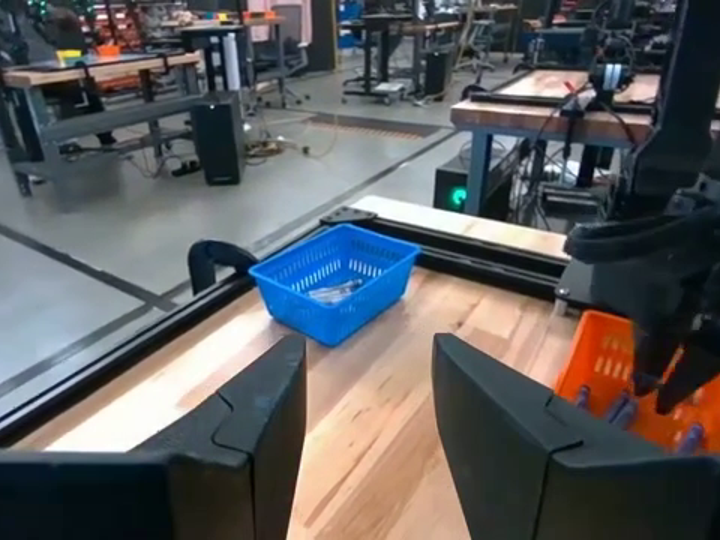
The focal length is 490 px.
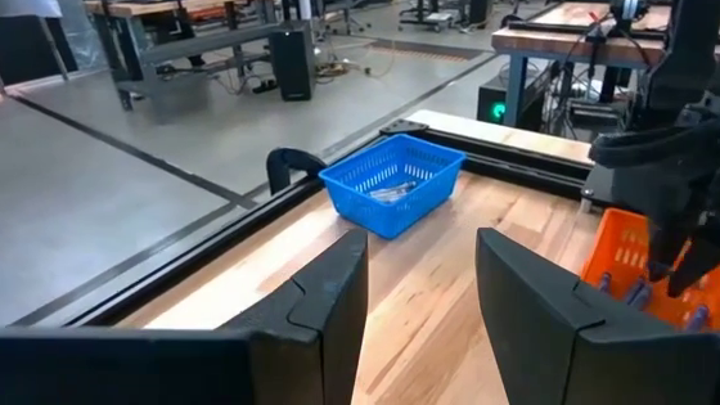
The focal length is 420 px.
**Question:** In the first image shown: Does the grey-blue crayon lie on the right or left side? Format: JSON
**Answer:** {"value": "right"}

